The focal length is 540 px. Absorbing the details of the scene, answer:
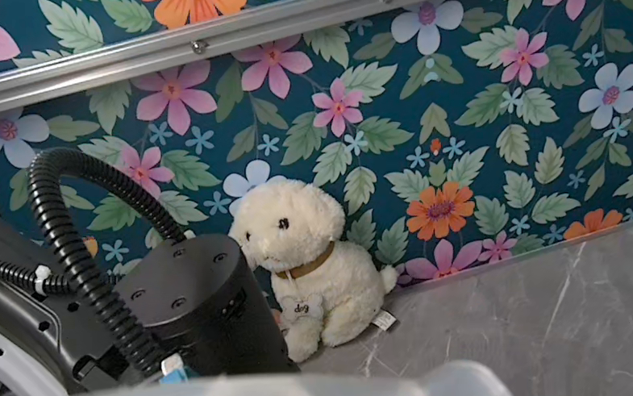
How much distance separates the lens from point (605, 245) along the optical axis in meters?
0.784

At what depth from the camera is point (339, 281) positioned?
702 mm

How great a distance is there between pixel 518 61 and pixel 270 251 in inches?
15.10

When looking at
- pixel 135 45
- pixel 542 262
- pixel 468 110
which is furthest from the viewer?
pixel 542 262

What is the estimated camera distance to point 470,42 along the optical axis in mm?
684

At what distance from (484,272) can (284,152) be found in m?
0.338

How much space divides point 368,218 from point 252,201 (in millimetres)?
177

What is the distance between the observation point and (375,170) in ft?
2.444

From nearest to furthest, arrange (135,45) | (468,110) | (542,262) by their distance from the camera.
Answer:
(135,45), (468,110), (542,262)

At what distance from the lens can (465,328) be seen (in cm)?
71.1

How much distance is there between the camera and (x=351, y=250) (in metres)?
0.724

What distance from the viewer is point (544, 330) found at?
0.685 m

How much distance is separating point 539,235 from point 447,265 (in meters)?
0.150

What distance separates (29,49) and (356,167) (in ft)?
1.320

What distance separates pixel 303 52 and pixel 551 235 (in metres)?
0.482

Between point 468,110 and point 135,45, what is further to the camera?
point 468,110

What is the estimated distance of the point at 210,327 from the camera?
21.6 centimetres

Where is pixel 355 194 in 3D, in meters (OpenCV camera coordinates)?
(0.057, -0.001, 0.758)

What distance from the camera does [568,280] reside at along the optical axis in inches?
29.34

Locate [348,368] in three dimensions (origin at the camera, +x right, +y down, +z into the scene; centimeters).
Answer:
(4.5, 21.1, 69.4)

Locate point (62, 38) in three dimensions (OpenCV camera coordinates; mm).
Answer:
(-268, -155, 597)

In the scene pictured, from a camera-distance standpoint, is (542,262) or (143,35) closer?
(143,35)
